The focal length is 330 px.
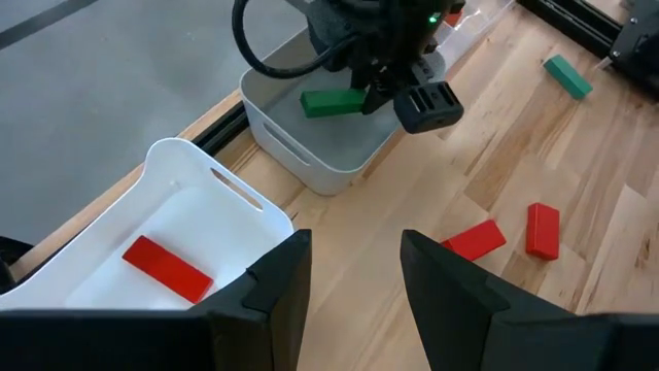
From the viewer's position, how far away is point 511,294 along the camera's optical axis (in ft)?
0.217

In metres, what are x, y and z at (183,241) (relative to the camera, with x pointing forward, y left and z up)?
(0.312, 0.139, -0.050)

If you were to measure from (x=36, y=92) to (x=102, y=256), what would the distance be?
4.553 feet

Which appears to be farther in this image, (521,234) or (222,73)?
(222,73)

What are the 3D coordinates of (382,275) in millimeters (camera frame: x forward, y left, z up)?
(330, -50, -86)

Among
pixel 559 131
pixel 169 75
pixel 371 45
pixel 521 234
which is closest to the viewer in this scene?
pixel 371 45

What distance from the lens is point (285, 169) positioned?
1.178 feet

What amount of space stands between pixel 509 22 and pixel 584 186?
284mm

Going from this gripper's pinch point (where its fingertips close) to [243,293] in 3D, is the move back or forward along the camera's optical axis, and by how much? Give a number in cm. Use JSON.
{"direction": "back", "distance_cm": 4.5}

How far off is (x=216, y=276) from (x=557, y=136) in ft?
1.524

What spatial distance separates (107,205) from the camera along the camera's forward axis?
0.309 meters

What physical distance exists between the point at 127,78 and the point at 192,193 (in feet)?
4.211

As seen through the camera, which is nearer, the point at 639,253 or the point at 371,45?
the point at 371,45

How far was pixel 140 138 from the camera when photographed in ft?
4.067

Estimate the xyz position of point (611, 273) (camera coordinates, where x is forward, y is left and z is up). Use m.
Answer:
(0.383, -0.324, -0.099)

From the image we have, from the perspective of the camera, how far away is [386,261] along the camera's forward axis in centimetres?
33.6

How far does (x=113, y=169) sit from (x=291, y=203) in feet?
3.671

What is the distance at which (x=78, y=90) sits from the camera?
1.273 metres

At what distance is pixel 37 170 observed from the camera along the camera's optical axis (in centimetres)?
114.2

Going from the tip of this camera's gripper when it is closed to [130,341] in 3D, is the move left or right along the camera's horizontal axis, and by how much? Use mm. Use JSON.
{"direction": "left", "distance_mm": 31}

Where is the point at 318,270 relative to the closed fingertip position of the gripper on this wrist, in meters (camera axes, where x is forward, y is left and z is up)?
(0.212, 0.023, -0.060)

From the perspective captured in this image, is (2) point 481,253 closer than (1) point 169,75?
Yes

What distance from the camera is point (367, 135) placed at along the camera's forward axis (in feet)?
1.266

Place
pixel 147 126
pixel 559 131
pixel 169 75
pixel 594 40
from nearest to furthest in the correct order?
pixel 559 131, pixel 594 40, pixel 147 126, pixel 169 75

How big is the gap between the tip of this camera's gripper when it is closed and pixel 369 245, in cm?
23.5

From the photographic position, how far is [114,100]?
4.200 feet

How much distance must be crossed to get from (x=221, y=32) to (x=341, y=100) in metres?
1.392
